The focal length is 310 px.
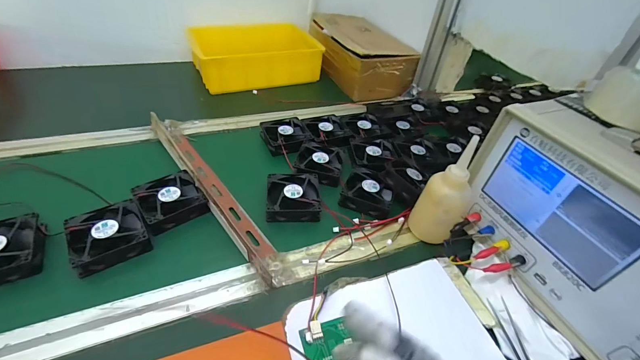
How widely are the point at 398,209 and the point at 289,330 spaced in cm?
25.4

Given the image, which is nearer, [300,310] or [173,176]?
[300,310]

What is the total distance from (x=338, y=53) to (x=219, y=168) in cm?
41.7

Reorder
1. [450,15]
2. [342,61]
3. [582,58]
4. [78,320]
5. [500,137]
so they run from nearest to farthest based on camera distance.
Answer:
[78,320], [500,137], [582,58], [450,15], [342,61]

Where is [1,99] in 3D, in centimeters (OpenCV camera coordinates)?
(-69.6, -17.6, 68.8)

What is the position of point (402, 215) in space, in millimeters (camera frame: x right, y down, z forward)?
(125, 54, 467)

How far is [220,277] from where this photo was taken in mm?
376

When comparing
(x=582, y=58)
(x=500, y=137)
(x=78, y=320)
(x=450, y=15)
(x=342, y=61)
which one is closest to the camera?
(x=78, y=320)

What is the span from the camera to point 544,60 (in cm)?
49.9

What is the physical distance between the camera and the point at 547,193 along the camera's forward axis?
1.116ft

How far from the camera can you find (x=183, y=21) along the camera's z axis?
0.953m

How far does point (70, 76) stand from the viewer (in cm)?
77.4

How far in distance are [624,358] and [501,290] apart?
115 millimetres

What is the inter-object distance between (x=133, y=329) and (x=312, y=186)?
282 mm

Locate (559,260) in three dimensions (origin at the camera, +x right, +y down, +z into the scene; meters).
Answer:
(0.267, 0.090, 0.342)

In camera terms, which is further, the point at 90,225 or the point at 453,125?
the point at 453,125

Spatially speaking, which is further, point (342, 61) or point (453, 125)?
point (342, 61)

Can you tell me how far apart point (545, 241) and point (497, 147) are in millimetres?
122

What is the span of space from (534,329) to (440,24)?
57.7 cm

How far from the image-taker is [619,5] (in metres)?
0.395

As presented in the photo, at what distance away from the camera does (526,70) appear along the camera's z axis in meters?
0.530

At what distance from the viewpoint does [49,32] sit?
30.21 inches

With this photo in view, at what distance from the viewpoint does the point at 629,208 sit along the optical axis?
27.5 cm
